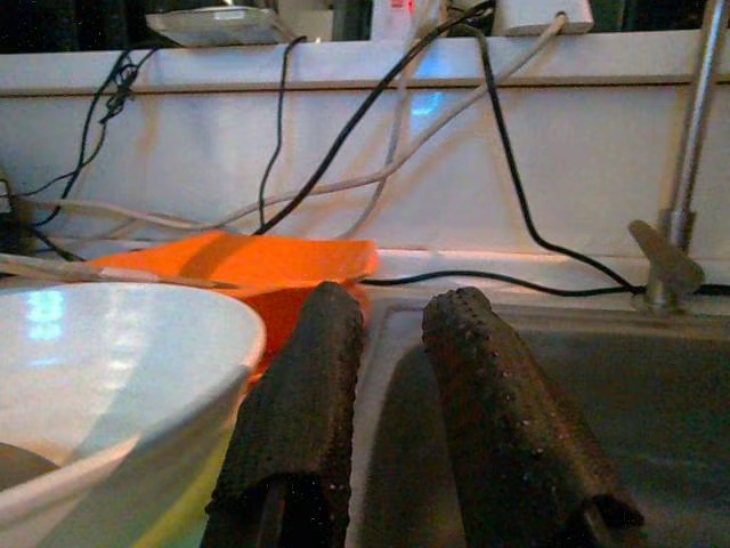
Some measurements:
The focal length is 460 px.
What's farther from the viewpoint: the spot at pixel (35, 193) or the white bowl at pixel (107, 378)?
the spot at pixel (35, 193)

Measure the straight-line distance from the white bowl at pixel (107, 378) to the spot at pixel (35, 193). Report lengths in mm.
472 mm

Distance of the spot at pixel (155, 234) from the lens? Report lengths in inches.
20 in

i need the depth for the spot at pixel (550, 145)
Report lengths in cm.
43 cm

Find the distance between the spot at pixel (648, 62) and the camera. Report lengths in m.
0.39 m

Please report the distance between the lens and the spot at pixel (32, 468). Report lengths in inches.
6 in

